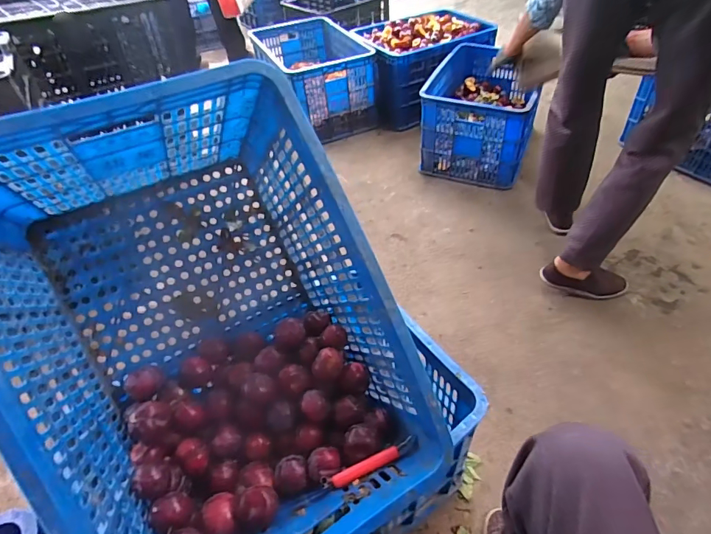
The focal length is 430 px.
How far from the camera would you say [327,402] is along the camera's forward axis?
2.058 feet

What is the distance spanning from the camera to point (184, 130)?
56.7cm

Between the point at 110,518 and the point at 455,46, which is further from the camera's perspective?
the point at 455,46

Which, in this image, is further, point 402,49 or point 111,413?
point 402,49

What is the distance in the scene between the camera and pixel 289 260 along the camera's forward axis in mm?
779

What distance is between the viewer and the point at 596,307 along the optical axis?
1112mm

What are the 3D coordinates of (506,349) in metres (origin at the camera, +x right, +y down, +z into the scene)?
(0.375, 0.205, 1.043)

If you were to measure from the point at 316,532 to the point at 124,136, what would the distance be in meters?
0.513

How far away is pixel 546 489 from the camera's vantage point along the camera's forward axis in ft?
1.352

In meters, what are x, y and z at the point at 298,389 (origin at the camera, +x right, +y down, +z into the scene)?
(-0.083, 0.181, 0.650)

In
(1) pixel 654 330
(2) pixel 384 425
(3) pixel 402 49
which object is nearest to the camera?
(2) pixel 384 425

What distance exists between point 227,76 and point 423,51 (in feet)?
4.367

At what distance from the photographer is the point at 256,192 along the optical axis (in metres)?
0.773

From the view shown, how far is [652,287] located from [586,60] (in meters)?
0.637

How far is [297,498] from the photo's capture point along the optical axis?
598mm

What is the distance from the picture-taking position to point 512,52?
137.5 centimetres

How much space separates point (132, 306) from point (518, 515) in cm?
61.2

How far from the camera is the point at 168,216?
0.731m

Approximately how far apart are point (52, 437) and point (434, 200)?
126.1 centimetres

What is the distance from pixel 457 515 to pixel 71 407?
64.8 cm

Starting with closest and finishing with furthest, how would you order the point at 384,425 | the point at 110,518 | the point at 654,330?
the point at 110,518 < the point at 384,425 < the point at 654,330

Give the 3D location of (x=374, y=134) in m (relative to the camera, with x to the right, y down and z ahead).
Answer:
(0.088, -0.580, 1.896)

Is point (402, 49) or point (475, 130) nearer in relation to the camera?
point (475, 130)
